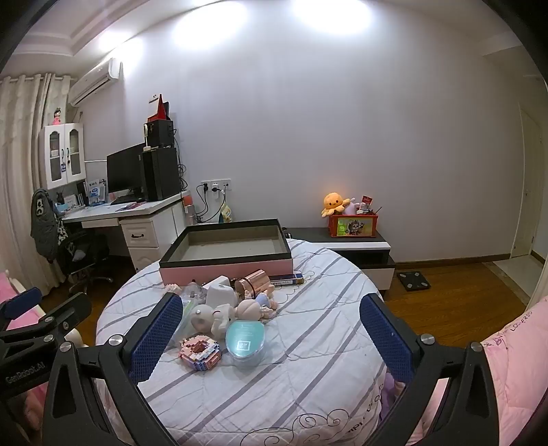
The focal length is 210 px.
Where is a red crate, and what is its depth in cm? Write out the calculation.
Pixel: (362, 225)
Edges: (353, 215), (353, 237)
Apparent size = 237 - 215 = 22 px
Actual size ≈ 14.7 cm
Distance = focal length × actual size / apparent size = 210 × 14.7 / 22 = 140.3 cm
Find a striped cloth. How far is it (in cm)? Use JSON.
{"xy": [314, 387], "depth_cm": 19.8}
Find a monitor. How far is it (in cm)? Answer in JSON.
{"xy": [122, 164], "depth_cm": 142.8}
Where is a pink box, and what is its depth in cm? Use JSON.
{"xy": [204, 253], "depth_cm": 55.8}
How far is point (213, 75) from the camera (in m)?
1.259
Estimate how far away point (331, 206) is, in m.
1.372
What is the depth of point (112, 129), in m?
1.482
